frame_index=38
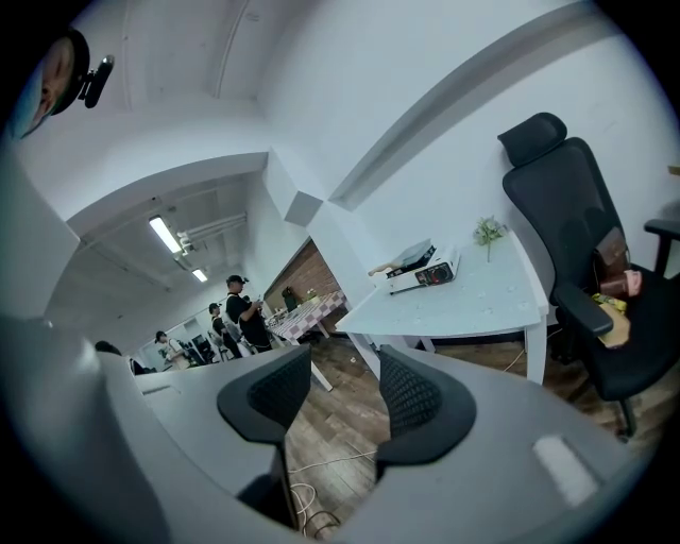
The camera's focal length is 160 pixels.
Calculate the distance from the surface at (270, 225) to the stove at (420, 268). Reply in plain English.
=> The Euclidean distance from the surface at (270, 225) to the stove at (420, 268) measures 213.7 centimeters.
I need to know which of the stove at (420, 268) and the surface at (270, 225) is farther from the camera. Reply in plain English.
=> From the camera's viewpoint, the farther of the stove at (420, 268) and the surface at (270, 225) is the surface at (270, 225).
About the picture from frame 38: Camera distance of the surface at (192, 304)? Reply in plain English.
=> The surface at (192, 304) has a depth from the camera of 399.4 centimeters.
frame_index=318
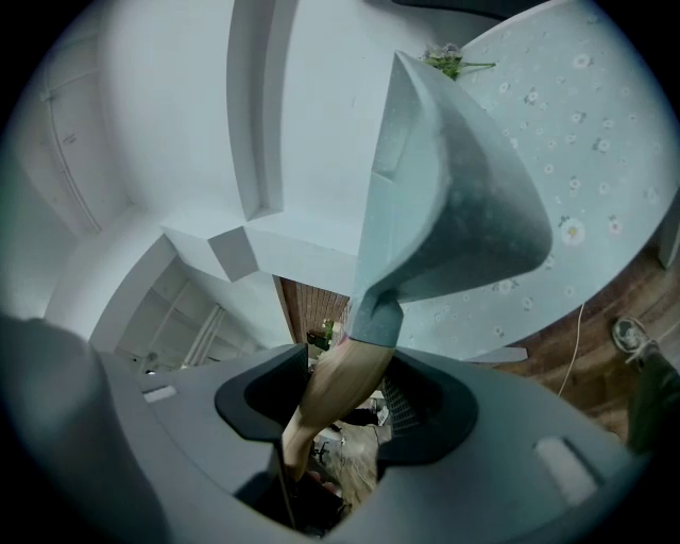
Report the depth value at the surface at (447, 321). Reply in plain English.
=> Judging by eye, the surface at (447, 321) is 19.3 centimeters from the camera.
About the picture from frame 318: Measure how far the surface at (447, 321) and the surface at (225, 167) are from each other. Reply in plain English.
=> Taking depth into account, the surface at (447, 321) and the surface at (225, 167) are 90.3 centimeters apart.
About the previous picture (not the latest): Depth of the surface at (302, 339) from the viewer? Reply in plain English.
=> The surface at (302, 339) is at a depth of 306.9 centimeters.
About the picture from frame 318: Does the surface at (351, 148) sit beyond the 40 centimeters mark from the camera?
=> yes
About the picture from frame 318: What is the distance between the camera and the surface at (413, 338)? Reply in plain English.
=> From the lens, the surface at (413, 338) is about 26.3 centimeters away.
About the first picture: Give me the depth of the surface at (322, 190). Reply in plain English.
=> Relative to the camera, the surface at (322, 190) sits at a depth of 112.5 centimeters.
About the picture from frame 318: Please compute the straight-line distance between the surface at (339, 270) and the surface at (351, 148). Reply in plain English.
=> distance from the surface at (339, 270) to the surface at (351, 148) is roughly 58.6 centimeters
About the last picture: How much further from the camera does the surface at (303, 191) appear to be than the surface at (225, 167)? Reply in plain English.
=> Relative to the camera, the surface at (303, 191) is deeper than the surface at (225, 167) by 20.8 centimeters.
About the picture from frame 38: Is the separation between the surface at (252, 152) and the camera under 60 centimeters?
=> no
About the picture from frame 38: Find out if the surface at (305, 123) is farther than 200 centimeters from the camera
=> no
